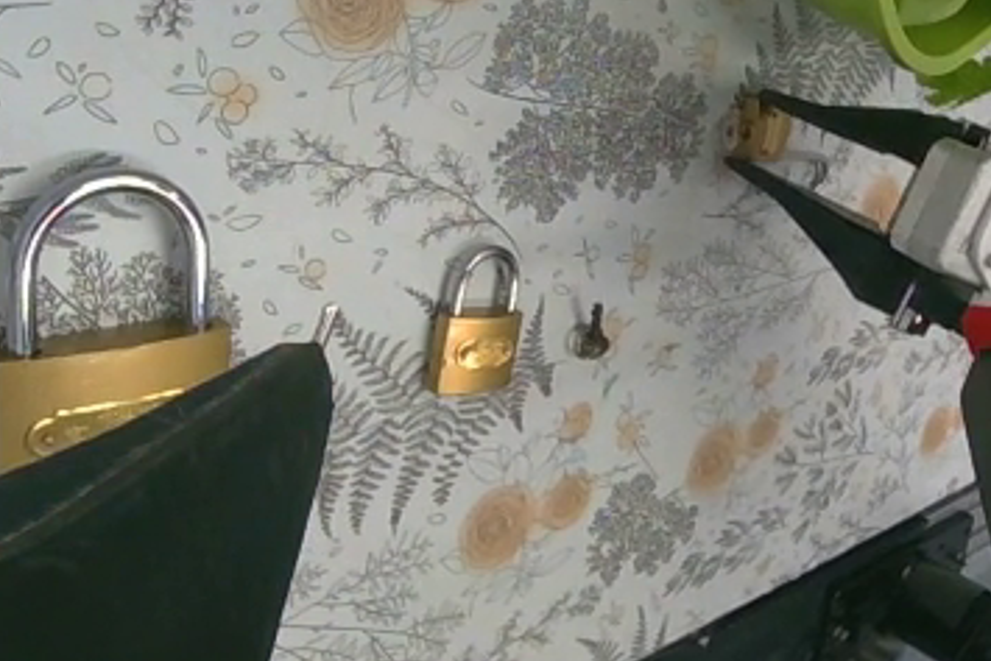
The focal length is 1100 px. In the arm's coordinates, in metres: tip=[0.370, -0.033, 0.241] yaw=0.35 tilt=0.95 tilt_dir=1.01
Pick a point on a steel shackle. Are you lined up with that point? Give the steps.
Steel shackle: at (43, 216)
Where the gripper would land if it went straight down: (35, 108)
Error right in the image ≈ -0.004 m
Error up in the image ≈ -0.028 m
Image right, in the arm's axes = (cos(yaw), sin(yaw)) = (cos(0.35), sin(0.35)) = (0.939, 0.343)
Image up, in the arm's axes = (-sin(yaw), cos(yaw)) = (-0.343, 0.939)
Move = error right · image right + error up · image up = -0.004 · (0.939, 0.343) + (-0.028) · (-0.343, 0.939) = (0.006, -0.028) m
Target = tip + move = (0.370, -0.033) + (0.006, -0.028) = (0.376, -0.061) m
Length of the move = √(0.006² + (-0.028)²) = 0.029 m
Lined up (within 0.02 m)? 0.029 ≥ 0.02, so no
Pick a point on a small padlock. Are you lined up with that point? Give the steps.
Small padlock: at (470, 341)
Where the gripper would land if it went straight down: (35, 108)
Error right in the image ≈ 0.132 m
Error up in the image ≈ -0.111 m
Image right, in the arm's axes = (cos(yaw), sin(yaw)) = (cos(0.35), sin(0.35)) = (0.939, 0.343)
Image up, in the arm's axes = (-sin(yaw), cos(yaw)) = (-0.343, 0.939)
Move = error right · image right + error up · image up = 0.132 · (0.939, 0.343) + (-0.111) · (-0.343, 0.939) = (0.162, -0.059) m
Target = tip + move = (0.370, -0.033) + (0.162, -0.059) = (0.532, -0.092) m
Length of the move = √(0.162² + (-0.059)²) = 0.172 m
Lined up (within 0.02 m)? 0.172 ≥ 0.02, so no
